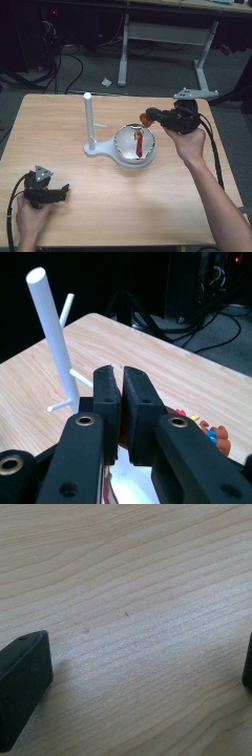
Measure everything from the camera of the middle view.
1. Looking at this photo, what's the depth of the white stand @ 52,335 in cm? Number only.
24.3
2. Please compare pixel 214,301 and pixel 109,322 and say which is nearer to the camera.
pixel 109,322
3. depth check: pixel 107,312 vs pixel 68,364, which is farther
pixel 107,312
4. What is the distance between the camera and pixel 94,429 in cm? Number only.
6.8
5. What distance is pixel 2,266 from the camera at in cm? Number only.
86.3
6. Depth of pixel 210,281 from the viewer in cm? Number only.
164.9
